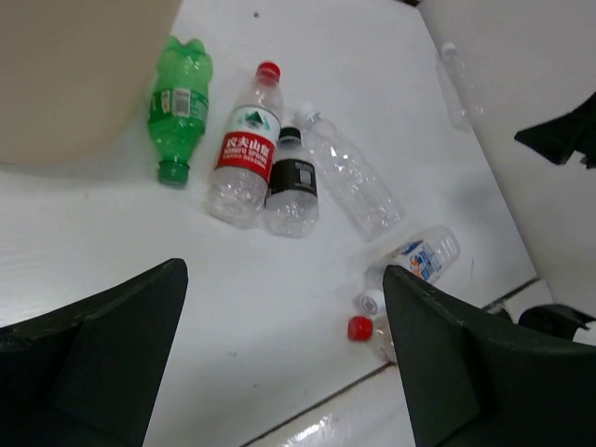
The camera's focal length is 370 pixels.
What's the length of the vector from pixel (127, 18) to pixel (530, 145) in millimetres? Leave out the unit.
503

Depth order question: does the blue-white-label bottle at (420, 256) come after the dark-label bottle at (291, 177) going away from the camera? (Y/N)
Y.

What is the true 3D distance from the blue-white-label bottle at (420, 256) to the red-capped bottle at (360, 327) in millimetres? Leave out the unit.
127

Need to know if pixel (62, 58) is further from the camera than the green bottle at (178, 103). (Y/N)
N.

